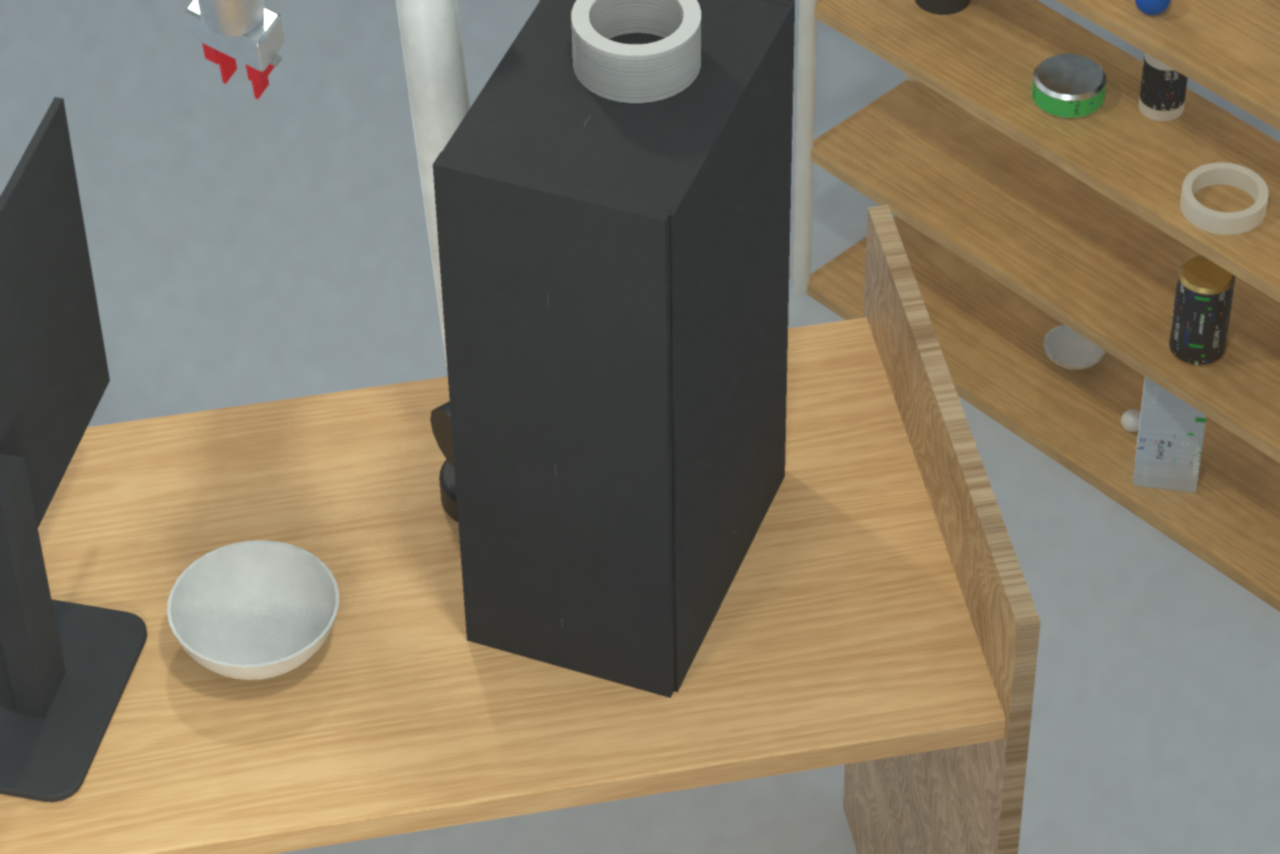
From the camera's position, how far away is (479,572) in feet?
10.17

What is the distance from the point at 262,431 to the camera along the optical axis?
3.36 meters

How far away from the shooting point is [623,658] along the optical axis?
310.7 cm

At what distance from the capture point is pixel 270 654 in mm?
3158

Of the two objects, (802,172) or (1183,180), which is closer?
(1183,180)

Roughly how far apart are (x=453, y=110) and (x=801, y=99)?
145.8 cm

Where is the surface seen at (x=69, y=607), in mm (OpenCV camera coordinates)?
(-514, 162, 3193)

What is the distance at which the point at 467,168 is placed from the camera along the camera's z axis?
2.77 m

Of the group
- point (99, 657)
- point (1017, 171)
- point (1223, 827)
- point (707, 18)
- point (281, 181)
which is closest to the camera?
point (707, 18)

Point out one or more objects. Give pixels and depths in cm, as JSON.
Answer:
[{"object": "bowl", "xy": [253, 608], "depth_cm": 319.5}]

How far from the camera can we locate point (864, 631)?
124.91 inches

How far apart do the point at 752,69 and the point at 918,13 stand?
4.762 feet

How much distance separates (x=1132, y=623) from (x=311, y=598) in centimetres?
134.9

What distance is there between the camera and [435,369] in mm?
4528

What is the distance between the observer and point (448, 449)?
3.23 m

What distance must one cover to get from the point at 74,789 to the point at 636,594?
511 millimetres

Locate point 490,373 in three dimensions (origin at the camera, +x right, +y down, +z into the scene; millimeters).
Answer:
(-123, -44, 2919)

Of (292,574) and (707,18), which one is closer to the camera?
(707,18)
